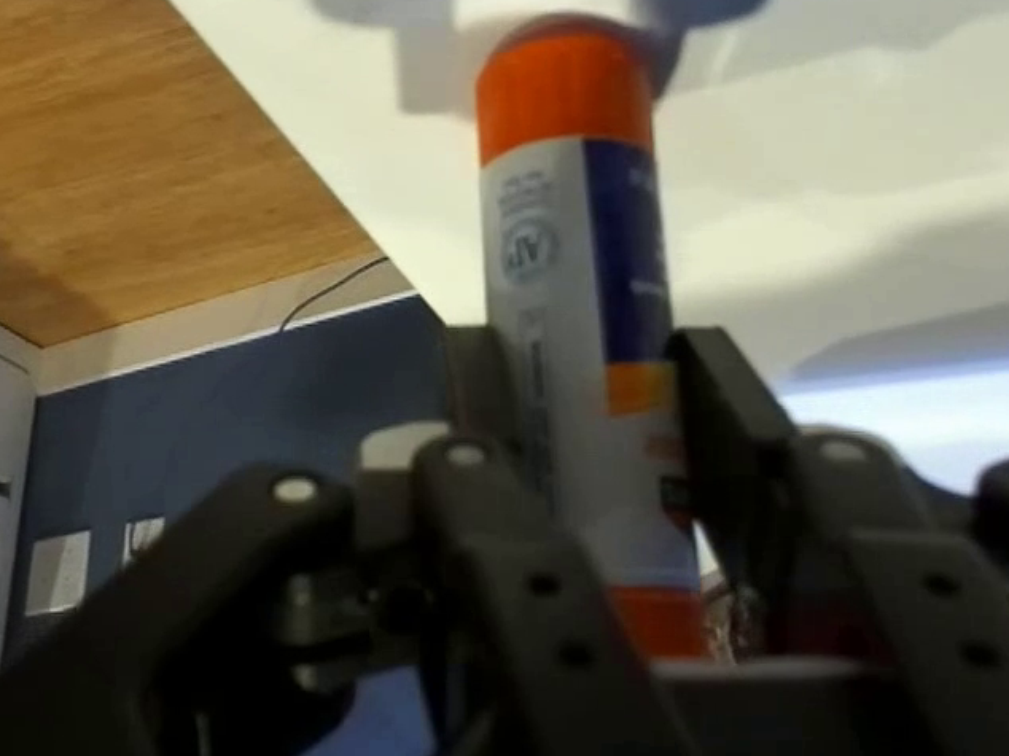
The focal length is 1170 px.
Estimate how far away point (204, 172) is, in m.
1.52
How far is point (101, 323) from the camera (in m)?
1.88
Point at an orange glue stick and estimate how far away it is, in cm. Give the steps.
Location: (580, 300)
Opposite edges: (499, 347), (671, 333)
Size in the image = √((671 − 499)² + (347 − 333)²) = 173 px
Actual size ≈ 2.3 cm
Distance from the camera = focal length × actual size ÷ size in the image = 1170 × 2.3 ÷ 173 = 15.6 cm
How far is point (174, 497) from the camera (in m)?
1.71
